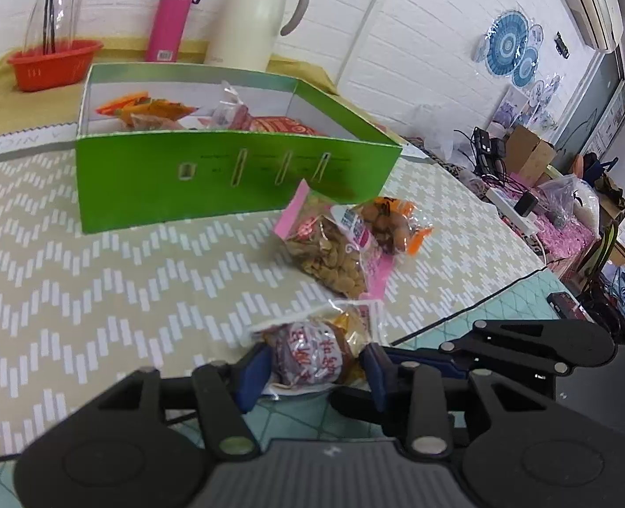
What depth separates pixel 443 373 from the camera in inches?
5.62

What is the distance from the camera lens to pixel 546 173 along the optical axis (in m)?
1.371

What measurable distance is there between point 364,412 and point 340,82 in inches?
33.46

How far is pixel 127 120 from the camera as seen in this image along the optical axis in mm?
256

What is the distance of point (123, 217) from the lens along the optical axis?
189 mm

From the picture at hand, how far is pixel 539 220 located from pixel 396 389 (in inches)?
45.37

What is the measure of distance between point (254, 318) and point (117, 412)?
0.121 metres

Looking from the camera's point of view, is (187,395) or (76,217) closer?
(187,395)

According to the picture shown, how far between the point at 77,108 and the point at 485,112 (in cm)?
142.6

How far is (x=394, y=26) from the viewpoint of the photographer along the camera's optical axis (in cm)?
72.7

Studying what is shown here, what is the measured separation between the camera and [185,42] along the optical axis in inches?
21.09

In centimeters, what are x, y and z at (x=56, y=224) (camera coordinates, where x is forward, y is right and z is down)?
(17.5, -17.7, -2.3)

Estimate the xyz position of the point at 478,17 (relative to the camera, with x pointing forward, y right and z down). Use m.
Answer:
(0.792, 0.540, -0.818)

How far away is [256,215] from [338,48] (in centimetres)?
69.2

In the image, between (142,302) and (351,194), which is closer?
(142,302)

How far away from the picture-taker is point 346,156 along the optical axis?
0.266 meters

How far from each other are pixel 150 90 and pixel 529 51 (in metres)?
1.501

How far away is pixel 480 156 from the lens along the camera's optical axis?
1025 mm

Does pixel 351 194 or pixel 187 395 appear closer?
pixel 187 395

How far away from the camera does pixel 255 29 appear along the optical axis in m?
0.497

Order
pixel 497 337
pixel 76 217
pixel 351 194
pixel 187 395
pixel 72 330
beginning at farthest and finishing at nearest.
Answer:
pixel 351 194 > pixel 76 217 > pixel 497 337 > pixel 72 330 > pixel 187 395

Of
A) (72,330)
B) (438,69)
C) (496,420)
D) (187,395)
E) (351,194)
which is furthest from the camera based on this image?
(438,69)

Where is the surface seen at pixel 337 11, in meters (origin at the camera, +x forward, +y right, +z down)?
(0.640, 0.049, -0.596)
